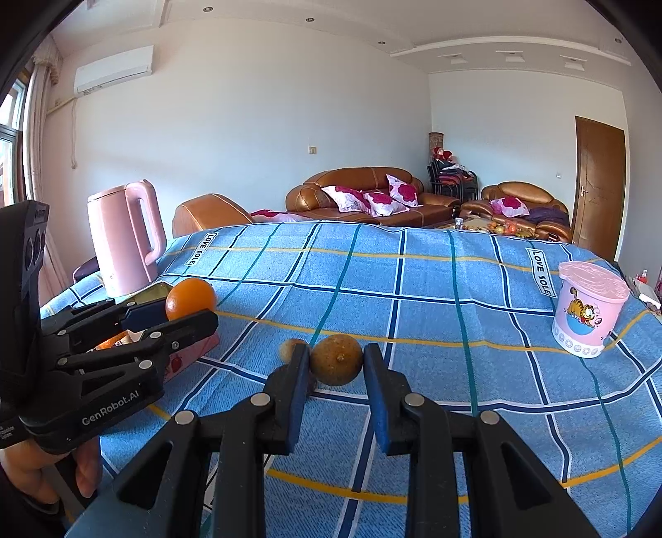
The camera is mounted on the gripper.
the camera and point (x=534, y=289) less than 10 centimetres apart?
no

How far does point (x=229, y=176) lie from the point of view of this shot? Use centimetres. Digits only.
211.1

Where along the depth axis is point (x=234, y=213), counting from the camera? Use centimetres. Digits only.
117.6

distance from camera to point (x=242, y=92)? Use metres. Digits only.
1.829

